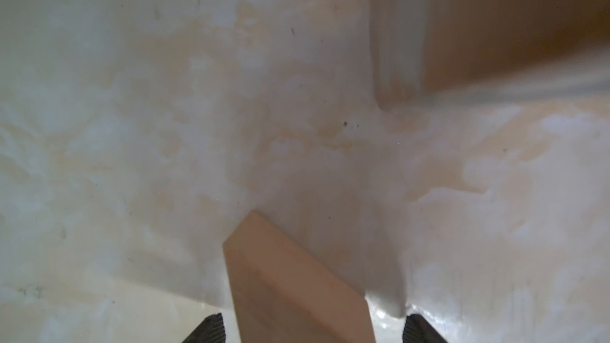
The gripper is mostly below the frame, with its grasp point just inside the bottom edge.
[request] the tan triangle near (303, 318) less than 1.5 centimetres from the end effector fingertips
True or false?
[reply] false
